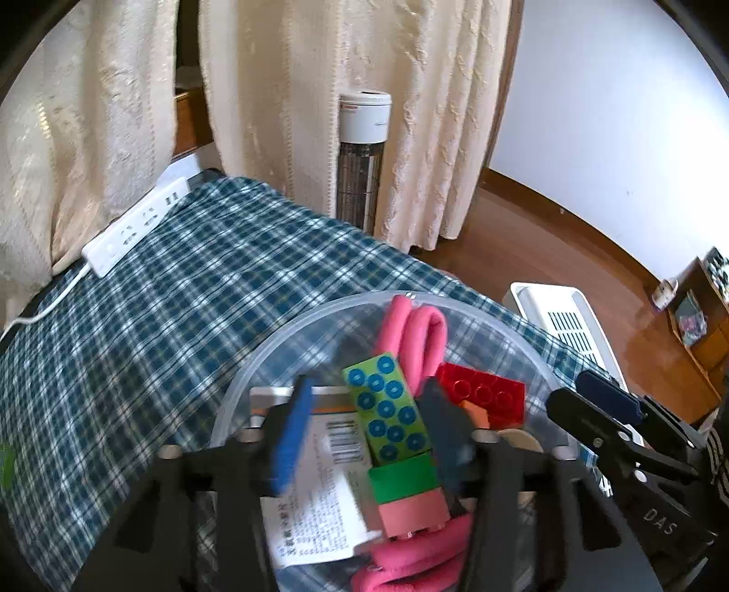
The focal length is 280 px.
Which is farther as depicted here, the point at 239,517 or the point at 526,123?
the point at 526,123

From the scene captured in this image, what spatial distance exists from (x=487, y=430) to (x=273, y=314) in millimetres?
186

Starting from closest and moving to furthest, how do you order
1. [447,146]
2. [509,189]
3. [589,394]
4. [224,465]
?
[224,465] < [589,394] < [447,146] < [509,189]

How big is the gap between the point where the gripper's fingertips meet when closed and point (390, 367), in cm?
2.5

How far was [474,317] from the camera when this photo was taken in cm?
19.3

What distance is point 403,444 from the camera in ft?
0.45

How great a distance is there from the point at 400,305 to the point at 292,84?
38.6 cm

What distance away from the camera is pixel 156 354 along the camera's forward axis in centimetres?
18.6

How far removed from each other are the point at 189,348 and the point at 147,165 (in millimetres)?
245

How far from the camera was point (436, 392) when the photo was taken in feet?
0.34

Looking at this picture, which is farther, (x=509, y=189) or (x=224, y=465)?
(x=509, y=189)

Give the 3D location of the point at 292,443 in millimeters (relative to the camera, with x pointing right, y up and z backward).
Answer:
(-24, -45, -84)

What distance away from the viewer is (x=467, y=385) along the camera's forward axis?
170 millimetres

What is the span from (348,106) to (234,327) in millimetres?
421

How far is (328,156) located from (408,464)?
1.500 ft

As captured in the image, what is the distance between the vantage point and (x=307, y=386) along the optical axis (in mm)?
114

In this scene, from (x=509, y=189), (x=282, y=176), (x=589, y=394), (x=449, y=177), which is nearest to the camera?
(x=589, y=394)

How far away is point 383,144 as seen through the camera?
1.631ft

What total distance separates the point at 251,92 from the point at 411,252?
1.14m

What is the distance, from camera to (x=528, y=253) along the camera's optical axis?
5.172ft

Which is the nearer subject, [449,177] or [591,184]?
[449,177]

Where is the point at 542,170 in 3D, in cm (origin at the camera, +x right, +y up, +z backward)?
(144.3, 112.2, -174.4)

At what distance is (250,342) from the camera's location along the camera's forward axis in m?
0.20

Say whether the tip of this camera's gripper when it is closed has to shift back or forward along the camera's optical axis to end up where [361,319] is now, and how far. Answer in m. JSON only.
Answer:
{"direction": "forward", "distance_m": 0.067}

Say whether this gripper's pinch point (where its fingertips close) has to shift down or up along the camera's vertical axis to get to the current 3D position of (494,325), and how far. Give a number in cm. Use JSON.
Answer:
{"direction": "up", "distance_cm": 2.2}

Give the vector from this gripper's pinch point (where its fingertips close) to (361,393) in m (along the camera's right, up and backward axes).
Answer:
(-0.002, -0.011, -0.016)

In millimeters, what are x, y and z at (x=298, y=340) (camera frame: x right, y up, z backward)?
(-44, -21, -179)
